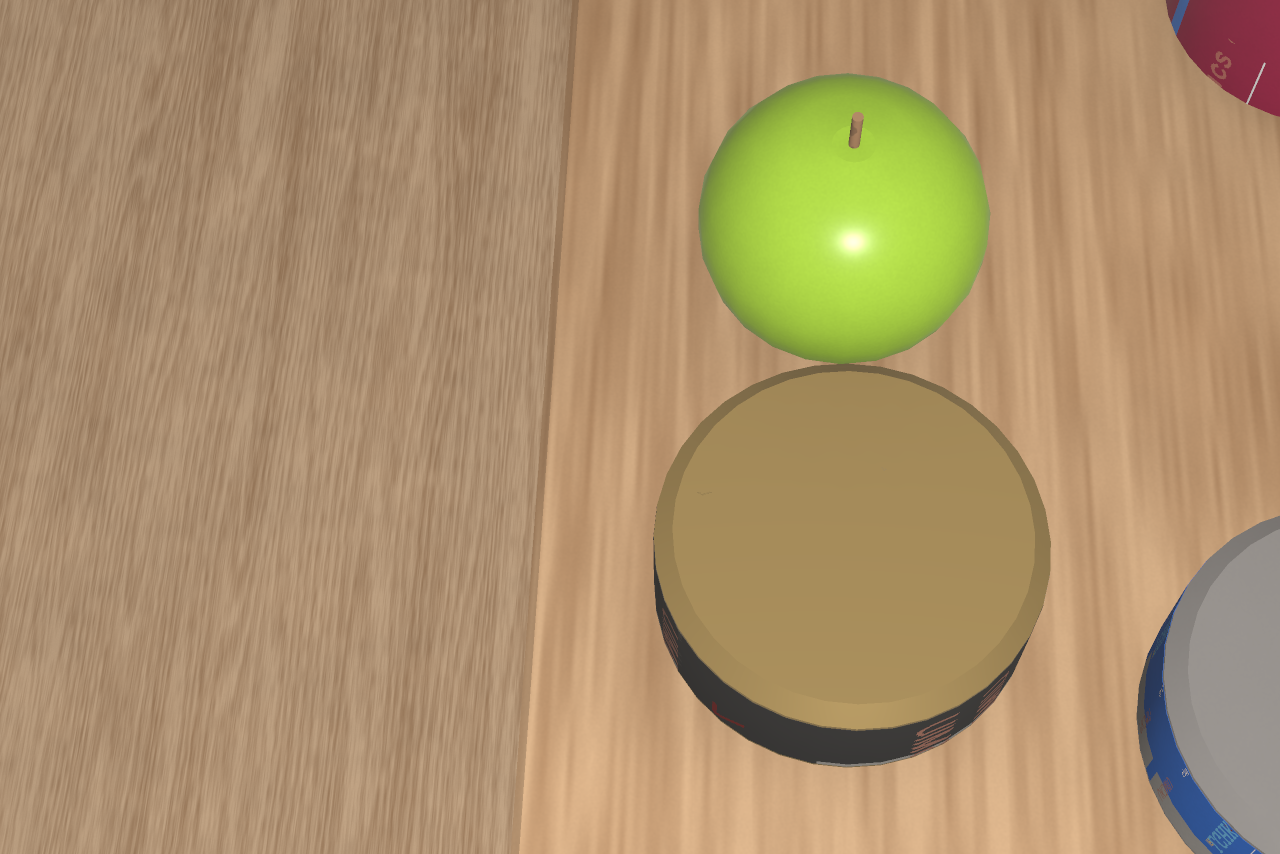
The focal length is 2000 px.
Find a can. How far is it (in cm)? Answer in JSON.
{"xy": [848, 564], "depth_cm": 42.1}
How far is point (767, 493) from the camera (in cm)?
42.9
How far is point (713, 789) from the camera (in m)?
0.44
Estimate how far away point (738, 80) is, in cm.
52.0
